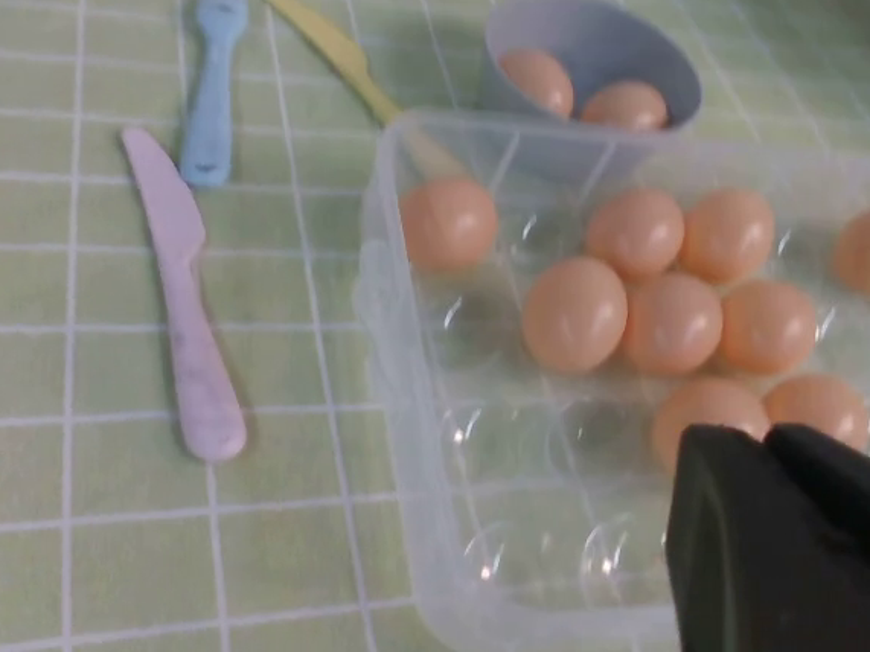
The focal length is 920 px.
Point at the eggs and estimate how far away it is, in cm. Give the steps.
Location: (575, 314)
Endpoints: (575, 258), (575, 372)
Span in the image = 372 − 258 = 114 px
Physical span ≈ 4.8 cm
Depth = focal length × physical span ÷ span in the image = 920 × 4.8 ÷ 114 = 38.7 cm
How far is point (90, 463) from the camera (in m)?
0.325
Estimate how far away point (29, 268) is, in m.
0.367
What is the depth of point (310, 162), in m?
0.442
